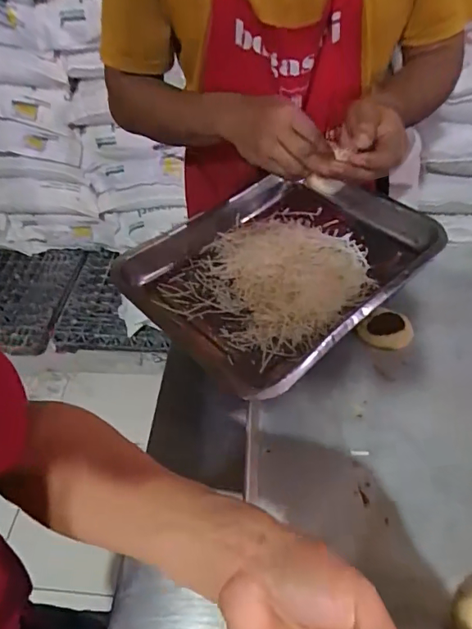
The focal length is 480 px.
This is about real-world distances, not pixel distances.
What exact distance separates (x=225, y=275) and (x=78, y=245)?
1533 millimetres

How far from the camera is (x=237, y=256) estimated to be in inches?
23.45

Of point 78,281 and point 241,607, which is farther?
point 78,281

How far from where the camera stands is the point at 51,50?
141.3 centimetres

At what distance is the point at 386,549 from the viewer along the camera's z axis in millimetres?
406

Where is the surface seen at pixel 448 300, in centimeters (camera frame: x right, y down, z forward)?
(25.1, -1.6, 56.2)

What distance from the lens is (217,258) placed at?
1.963 ft

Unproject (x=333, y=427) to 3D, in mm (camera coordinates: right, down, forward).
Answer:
(98, 114, 479)

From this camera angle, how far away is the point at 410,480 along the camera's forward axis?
44.1 cm

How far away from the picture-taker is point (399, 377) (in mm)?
510

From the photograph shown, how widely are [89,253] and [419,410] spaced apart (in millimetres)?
1713

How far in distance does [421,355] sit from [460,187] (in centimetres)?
115.5

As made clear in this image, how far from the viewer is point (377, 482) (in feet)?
1.467

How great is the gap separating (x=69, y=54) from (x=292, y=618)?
161.3 centimetres

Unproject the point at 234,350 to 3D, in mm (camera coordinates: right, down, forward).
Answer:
(-1, 39, 515)

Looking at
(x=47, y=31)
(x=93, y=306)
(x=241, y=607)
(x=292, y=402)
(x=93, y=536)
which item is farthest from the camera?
(x=93, y=306)

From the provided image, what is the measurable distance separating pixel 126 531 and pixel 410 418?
31.1cm

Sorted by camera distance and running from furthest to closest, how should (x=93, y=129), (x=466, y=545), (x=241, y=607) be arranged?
(x=93, y=129)
(x=466, y=545)
(x=241, y=607)

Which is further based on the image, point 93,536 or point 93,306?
point 93,306

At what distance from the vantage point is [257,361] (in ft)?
1.641

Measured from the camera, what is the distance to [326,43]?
596mm

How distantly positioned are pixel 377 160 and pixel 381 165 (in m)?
0.013

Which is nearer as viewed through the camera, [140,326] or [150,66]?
[150,66]
